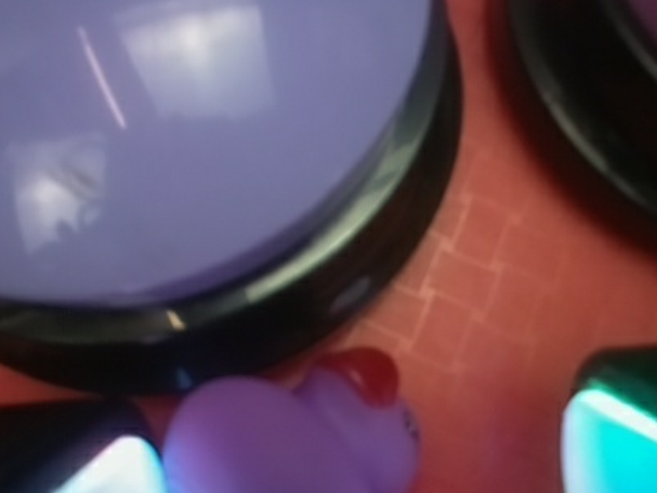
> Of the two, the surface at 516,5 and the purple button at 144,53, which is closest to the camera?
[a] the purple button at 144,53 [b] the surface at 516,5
a
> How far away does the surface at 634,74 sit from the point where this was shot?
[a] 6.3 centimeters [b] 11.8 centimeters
a
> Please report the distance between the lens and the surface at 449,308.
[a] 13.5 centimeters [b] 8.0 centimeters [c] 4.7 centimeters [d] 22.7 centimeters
b
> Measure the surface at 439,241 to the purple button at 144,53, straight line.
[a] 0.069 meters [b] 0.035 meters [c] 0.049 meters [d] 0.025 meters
c
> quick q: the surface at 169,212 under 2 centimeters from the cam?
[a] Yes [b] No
b
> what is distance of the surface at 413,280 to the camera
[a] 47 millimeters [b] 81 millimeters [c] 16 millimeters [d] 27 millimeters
b
